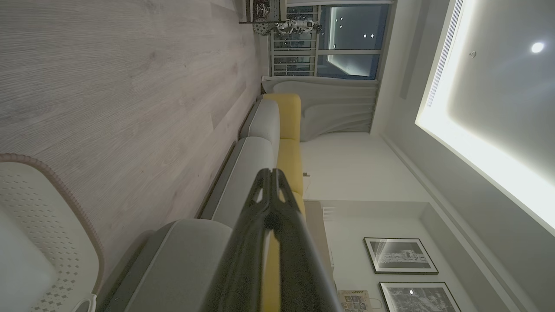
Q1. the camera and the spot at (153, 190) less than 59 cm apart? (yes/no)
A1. no

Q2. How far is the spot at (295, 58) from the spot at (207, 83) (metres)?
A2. 2.733 m

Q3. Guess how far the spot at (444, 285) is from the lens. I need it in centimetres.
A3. 191.0 cm

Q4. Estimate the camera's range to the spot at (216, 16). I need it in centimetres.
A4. 141.1 cm

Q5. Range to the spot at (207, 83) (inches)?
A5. 50.7 in

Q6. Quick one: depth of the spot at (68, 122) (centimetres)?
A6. 46.7 cm

